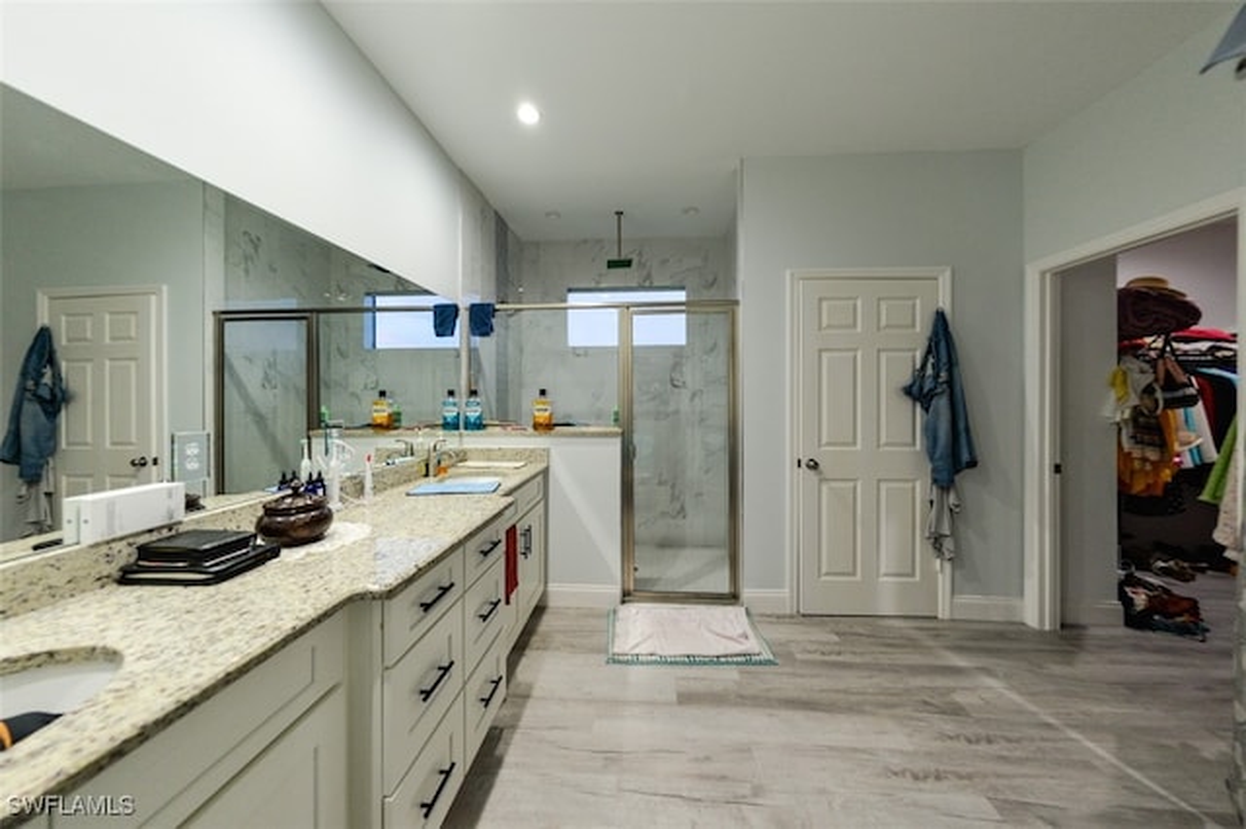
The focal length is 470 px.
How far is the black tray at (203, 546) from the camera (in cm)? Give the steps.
Endpoints: (138, 545), (251, 545)
Physical size ≈ 26.3 cm
Size in pixels = 251 - 138 = 113 px
Depth = focal length × physical size / size in pixels = 470 × 26.3 / 113 = 109.4 cm
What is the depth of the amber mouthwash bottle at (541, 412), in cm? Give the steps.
Endpoints: (543, 388), (543, 431)
Physical size ≈ 28.9 cm
Size in pixels = 431 - 388 = 43 px
Depth = focal length × physical size / size in pixels = 470 × 28.9 / 43 = 315.9 cm
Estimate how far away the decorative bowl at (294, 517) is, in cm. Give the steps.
Endpoints: (258, 517), (333, 517)
Physical size ≈ 21.4 cm
Size in pixels = 333 - 258 = 75 px
Depth = focal length × physical size / size in pixels = 470 × 21.4 / 75 = 134.1 cm
